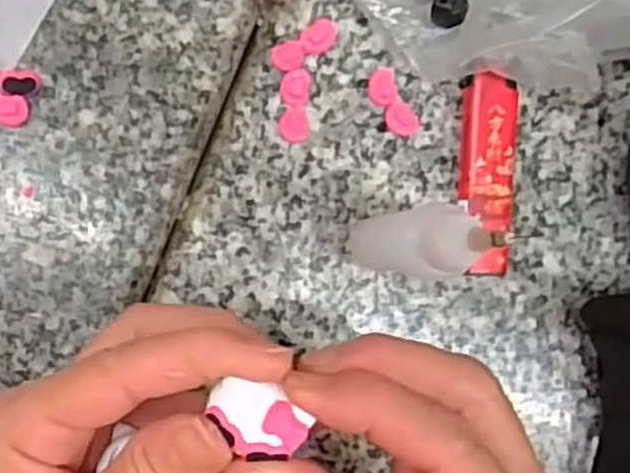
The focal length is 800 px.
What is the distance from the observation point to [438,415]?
19.3 cm

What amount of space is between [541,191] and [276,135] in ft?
0.328

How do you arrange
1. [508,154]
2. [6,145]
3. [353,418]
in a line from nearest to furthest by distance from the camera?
[353,418], [6,145], [508,154]

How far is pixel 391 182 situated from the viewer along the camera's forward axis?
29.2 cm

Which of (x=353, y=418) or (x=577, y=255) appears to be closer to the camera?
(x=353, y=418)

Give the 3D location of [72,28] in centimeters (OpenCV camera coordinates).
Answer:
(-8.1, -6.9, 26.6)

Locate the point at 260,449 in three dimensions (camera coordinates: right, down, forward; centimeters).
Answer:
(-1.3, 5.3, 19.5)

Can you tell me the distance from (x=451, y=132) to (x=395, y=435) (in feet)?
0.458

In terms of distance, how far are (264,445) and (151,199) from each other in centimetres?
10.8

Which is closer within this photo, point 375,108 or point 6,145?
point 6,145

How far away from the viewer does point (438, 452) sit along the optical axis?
18.9 centimetres

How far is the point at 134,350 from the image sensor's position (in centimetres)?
19.5

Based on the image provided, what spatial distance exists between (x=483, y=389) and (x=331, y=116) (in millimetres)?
122

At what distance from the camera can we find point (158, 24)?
0.272 m

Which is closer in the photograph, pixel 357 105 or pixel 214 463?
pixel 214 463

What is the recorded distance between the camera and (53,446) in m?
0.198

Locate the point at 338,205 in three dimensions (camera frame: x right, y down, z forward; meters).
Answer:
(0.008, -0.011, 0.288)

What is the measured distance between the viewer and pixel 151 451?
0.199 m

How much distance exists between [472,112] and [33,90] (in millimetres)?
150

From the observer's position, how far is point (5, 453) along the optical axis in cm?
19.6

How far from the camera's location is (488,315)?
11.77 inches

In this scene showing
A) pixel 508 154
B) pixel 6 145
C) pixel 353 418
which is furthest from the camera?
pixel 508 154

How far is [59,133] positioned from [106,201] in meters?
0.027
